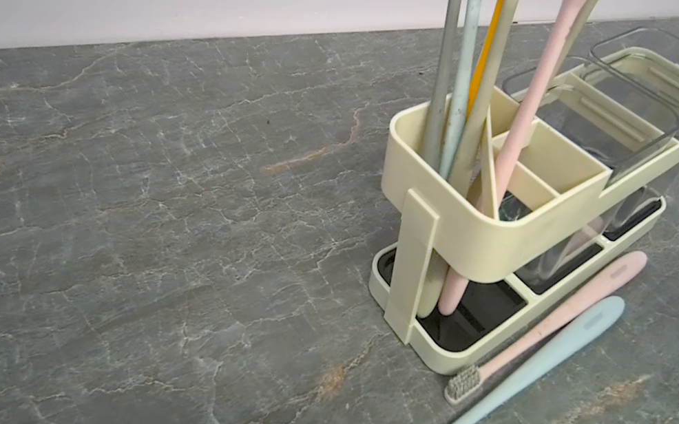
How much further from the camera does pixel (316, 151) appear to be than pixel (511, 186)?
roughly 17.4 centimetres

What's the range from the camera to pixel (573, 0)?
roughly 15.7 centimetres

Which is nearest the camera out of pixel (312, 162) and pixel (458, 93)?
pixel (458, 93)

